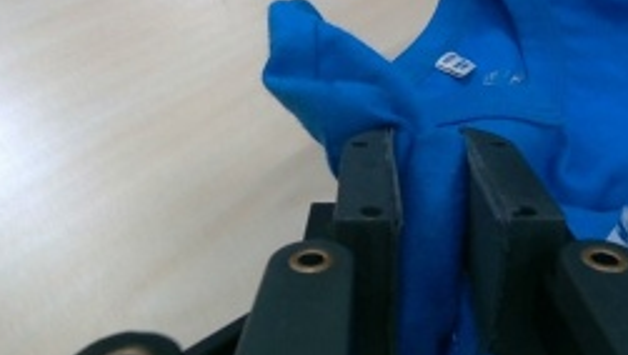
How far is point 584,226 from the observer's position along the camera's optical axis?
0.167m

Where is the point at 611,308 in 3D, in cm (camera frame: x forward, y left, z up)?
(6.0, -3.4, -1.5)

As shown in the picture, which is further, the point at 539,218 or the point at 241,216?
the point at 241,216

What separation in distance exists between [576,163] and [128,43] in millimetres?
252

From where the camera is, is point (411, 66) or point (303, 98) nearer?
point (303, 98)

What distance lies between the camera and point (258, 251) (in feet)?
0.720

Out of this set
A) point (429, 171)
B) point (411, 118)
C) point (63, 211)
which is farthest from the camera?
point (63, 211)

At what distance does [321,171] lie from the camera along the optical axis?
245mm

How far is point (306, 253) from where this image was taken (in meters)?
0.075

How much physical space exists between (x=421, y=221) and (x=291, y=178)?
145 millimetres

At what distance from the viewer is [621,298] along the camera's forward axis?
0.061 m

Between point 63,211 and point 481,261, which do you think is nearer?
point 481,261

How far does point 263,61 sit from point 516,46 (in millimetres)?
141

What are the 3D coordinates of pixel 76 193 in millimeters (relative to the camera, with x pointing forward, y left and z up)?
(247, 100, -6)

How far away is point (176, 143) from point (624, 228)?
19.8cm

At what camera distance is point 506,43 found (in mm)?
217

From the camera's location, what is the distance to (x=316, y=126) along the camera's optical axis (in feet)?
0.454

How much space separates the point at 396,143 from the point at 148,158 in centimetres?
16.3

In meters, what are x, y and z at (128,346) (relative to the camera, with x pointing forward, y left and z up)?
(0.065, 0.020, -0.019)

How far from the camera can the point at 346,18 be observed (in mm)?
325

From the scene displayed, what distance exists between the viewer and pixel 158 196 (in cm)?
24.2

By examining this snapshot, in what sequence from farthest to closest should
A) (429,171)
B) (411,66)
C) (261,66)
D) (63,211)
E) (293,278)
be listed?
(261,66), (63,211), (411,66), (429,171), (293,278)

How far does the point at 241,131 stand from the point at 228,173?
0.028 m
